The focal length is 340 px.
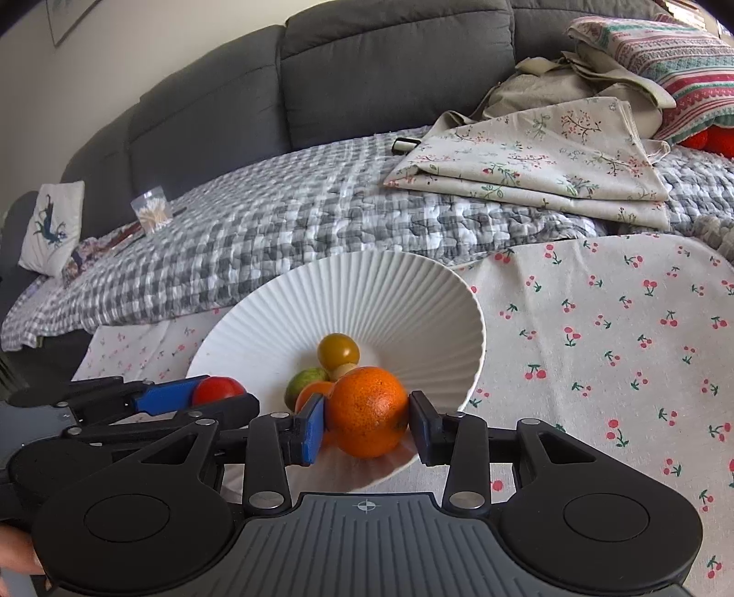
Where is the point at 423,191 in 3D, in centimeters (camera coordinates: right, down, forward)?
(5.7, -13.1, 33.8)

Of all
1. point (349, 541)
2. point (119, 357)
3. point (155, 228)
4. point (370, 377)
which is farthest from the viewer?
point (155, 228)

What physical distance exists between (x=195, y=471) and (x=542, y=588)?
69 mm

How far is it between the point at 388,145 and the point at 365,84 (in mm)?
204

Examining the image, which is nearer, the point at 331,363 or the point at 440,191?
the point at 331,363

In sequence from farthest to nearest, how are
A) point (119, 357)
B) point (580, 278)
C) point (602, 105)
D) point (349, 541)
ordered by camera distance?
point (119, 357) > point (602, 105) > point (580, 278) > point (349, 541)

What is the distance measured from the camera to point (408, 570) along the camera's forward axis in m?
0.041

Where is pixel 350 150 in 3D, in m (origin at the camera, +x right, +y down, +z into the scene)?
(-0.035, -0.326, 0.616)

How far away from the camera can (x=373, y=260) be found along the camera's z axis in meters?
0.288

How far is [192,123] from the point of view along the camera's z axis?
76.9 centimetres

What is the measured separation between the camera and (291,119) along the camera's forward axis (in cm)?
75.0

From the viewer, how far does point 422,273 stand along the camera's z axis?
0.257m

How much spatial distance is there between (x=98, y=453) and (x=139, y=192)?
1.127 meters

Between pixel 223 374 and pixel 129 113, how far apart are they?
1261 millimetres

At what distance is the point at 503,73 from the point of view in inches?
21.80

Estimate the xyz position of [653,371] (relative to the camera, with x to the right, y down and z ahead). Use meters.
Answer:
(0.184, 0.035, 0.163)

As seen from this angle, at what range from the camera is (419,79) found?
59.7 centimetres

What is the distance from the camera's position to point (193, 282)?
1.236 feet

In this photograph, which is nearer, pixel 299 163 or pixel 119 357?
pixel 119 357

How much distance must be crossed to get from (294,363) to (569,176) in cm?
33.6

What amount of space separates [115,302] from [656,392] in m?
0.629

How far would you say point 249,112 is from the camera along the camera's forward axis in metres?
0.735

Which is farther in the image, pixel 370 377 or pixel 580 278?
pixel 580 278
